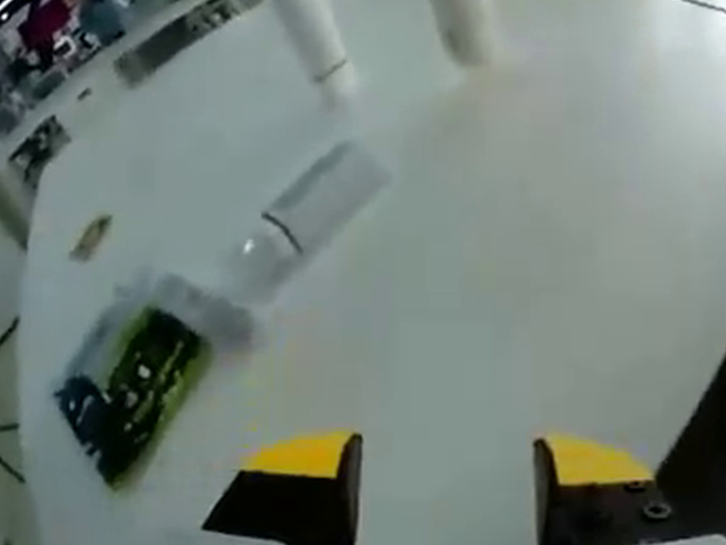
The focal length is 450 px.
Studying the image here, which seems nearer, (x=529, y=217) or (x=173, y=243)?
(x=529, y=217)

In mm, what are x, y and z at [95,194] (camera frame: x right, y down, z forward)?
(-383, -97, 541)

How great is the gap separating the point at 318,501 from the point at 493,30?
34.7cm

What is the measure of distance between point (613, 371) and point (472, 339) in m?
0.07

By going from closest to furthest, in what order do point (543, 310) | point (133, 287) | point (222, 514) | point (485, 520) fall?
point (222, 514), point (485, 520), point (543, 310), point (133, 287)

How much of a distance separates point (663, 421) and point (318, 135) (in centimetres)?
34.0

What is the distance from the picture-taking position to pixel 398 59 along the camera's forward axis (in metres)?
0.43

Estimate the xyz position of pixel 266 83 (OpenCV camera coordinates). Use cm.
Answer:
(-13.2, -23.7, 52.7)

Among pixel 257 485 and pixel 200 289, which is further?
pixel 200 289

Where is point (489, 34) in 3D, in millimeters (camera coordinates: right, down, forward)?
(94, -189, 307)

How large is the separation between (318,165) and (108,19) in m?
3.93

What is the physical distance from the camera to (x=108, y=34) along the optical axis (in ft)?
9.67

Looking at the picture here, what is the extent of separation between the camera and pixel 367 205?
295 millimetres

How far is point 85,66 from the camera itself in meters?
2.42

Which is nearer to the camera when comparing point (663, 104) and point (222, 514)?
point (222, 514)

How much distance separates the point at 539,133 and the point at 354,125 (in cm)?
16.2

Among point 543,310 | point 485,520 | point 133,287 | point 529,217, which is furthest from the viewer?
point 133,287

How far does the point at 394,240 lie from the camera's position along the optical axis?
10.42 inches

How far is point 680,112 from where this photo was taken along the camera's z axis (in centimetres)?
24.0

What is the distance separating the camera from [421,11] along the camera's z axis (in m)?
0.52

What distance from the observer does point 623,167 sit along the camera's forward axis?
9.08 inches

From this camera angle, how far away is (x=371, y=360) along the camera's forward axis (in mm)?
219

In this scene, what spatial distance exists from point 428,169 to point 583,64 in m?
0.18
